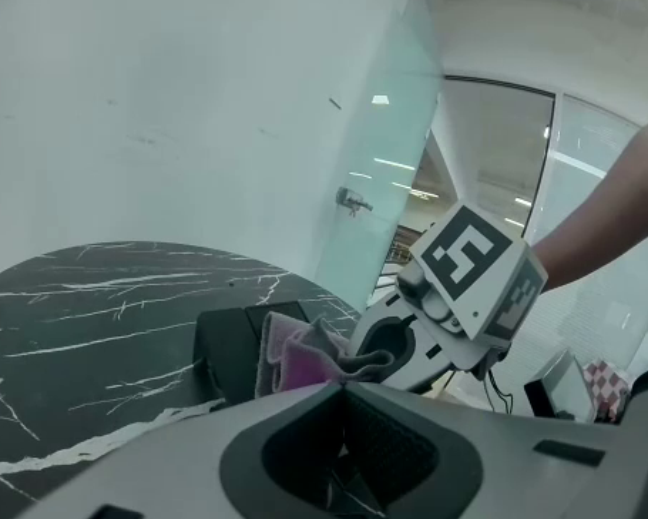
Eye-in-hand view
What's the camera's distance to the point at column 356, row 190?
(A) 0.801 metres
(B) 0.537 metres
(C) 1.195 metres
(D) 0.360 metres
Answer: (C) 1.195 metres
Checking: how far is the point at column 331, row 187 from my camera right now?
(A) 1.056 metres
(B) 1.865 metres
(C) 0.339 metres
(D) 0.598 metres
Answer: (A) 1.056 metres
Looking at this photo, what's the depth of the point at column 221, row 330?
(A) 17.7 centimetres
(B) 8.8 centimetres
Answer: (A) 17.7 centimetres
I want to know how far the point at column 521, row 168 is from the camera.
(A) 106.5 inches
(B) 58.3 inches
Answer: (A) 106.5 inches
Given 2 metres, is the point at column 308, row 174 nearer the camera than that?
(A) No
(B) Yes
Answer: (B) Yes
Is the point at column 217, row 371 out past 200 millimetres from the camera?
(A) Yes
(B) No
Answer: (B) No
